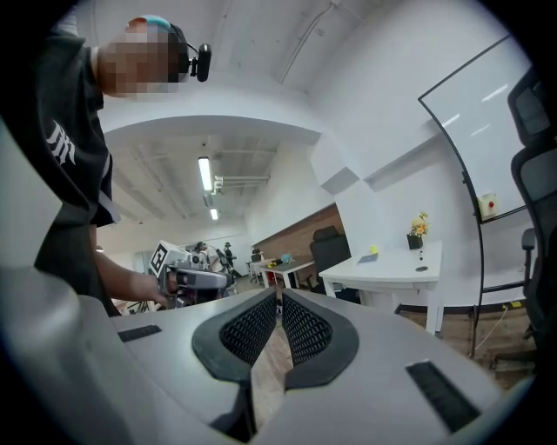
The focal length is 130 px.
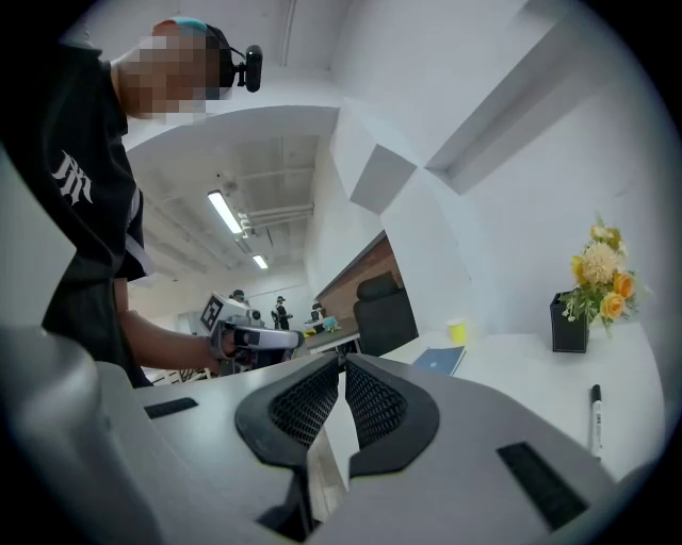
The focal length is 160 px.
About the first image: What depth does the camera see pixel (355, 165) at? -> 3.8 feet.
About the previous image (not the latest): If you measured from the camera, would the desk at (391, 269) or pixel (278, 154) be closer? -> The desk at (391, 269).
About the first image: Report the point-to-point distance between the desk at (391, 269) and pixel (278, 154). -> 8.8 feet.
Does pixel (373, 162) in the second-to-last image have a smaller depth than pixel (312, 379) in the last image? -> No.
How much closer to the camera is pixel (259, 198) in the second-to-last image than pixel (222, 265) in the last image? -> 2.8 feet.
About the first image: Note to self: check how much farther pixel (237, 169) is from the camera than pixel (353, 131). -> 6.6 feet.
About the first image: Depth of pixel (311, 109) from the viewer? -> 4.4 feet.
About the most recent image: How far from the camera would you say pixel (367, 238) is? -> 4.2 feet.
